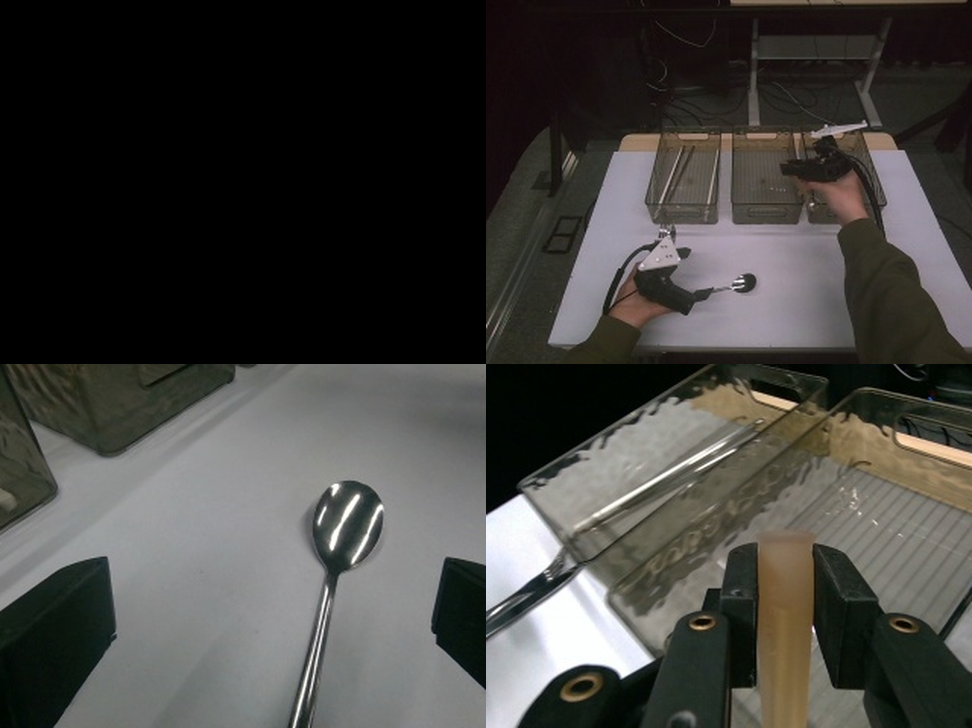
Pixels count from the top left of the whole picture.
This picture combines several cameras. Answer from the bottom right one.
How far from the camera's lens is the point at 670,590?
23.4cm

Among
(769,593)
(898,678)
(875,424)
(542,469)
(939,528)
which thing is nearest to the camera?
(898,678)

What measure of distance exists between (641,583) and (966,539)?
23.7 cm

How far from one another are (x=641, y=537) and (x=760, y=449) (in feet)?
0.391

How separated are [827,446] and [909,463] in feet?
0.242

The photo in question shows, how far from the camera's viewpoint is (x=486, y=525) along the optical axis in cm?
42.8

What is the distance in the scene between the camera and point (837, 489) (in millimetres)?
306

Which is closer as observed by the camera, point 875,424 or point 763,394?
point 875,424

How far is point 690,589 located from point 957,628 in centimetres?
18.1

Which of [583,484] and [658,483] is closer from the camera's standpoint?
[583,484]

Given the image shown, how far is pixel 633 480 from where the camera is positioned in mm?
387

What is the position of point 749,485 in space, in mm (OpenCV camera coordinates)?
(15, -43, 239)

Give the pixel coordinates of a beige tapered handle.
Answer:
(785, 615)

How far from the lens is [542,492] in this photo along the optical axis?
329 mm

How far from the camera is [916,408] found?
0.244m

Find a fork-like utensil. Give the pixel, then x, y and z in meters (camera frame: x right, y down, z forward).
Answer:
[537,587], at (-0.185, 0.040, 0.330)

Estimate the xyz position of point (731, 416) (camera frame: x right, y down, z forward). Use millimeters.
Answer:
(3, -169, 429)

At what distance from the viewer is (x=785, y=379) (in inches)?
12.90

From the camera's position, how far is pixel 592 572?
0.232 m
